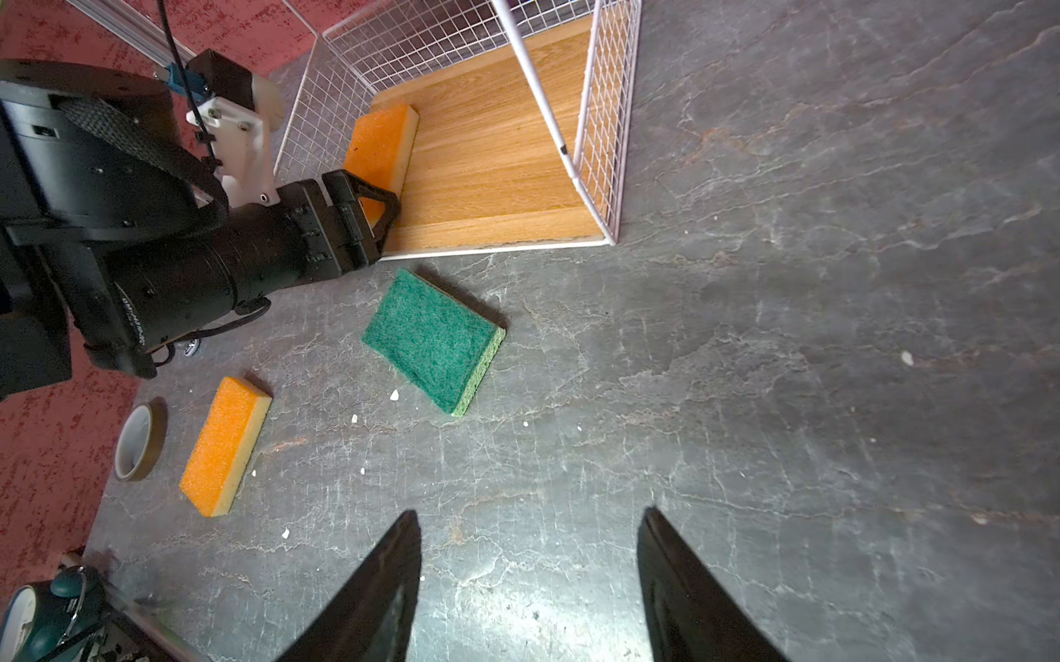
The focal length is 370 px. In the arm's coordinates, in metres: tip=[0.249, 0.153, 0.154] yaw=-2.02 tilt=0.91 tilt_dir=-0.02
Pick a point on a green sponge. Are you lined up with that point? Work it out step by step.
Green sponge: at (436, 338)
Where the gripper would land if lowered vertically: (639, 492)
Error right in the image ≈ -0.136 m
Error up in the image ≈ 0.100 m
Image right, in the arm's axes = (cos(yaw), sin(yaw)) = (cos(-2.02), sin(-2.02)) = (-0.434, -0.901)
Image up, in the arm's axes = (-sin(yaw), cos(yaw)) = (0.901, -0.434)
Move = error right · image right + error up · image up = -0.136 · (-0.434, -0.901) + 0.100 · (0.901, -0.434) = (0.149, 0.079) m
Target = tip + move = (0.249, 0.153) + (0.149, 0.079) = (0.398, 0.232) m
Length of the move = √(0.149² + 0.079²) = 0.169 m
Lined up (within 0.02 m)? 0.169 ≥ 0.02, so no
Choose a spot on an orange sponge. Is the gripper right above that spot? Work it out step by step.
Orange sponge: at (218, 460)
Where the gripper would land if lowered vertically: (639, 492)
Error right in the image ≈ -0.408 m
Error up in the image ≈ 0.019 m
Image right, in the arm's axes = (cos(yaw), sin(yaw)) = (cos(-2.02), sin(-2.02)) = (-0.434, -0.901)
Image up, in the arm's axes = (-sin(yaw), cos(yaw)) = (0.901, -0.434)
Move = error right · image right + error up · image up = -0.408 · (-0.434, -0.901) + 0.019 · (0.901, -0.434) = (0.194, 0.359) m
Target = tip + move = (0.249, 0.153) + (0.194, 0.359) = (0.443, 0.512) m
Length of the move = √(0.194² + 0.359²) = 0.408 m
Lined up (within 0.02 m)? 0.408 ≥ 0.02, so no
